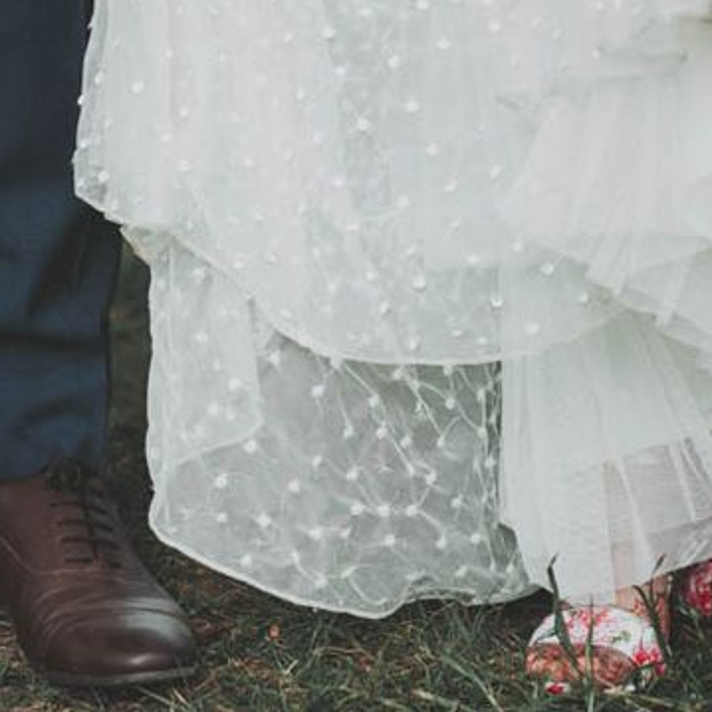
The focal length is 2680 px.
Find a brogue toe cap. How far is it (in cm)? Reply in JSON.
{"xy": [118, 647], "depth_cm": 158.7}
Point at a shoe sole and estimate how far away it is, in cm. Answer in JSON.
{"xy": [60, 679], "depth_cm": 159.1}
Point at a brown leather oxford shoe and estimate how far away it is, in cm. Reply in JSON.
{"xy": [68, 582], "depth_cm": 163.7}
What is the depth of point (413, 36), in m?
1.668
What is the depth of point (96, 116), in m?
1.648
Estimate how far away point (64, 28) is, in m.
1.690
